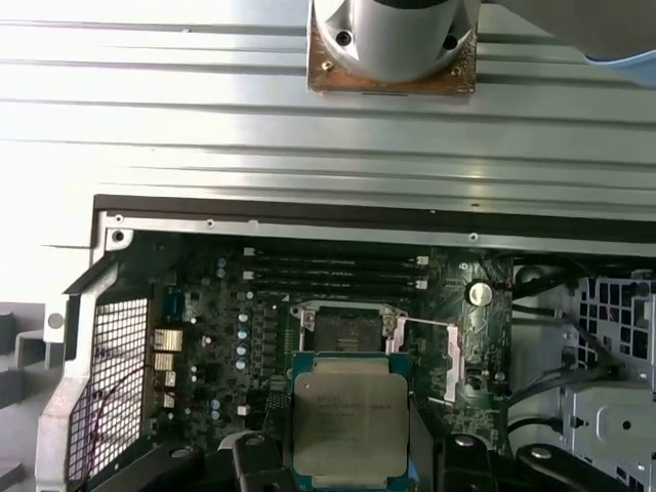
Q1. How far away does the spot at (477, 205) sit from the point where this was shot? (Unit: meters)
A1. roughly 0.384 meters

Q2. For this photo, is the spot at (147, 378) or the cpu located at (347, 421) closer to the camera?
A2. the cpu located at (347, 421)

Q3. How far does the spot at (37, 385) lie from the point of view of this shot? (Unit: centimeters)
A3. roughly 37.8 centimeters

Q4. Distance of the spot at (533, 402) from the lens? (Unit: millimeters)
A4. roughly 365 millimeters

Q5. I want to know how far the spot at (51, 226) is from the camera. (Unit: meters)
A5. roughly 0.216 meters

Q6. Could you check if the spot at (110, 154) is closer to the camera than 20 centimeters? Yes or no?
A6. no

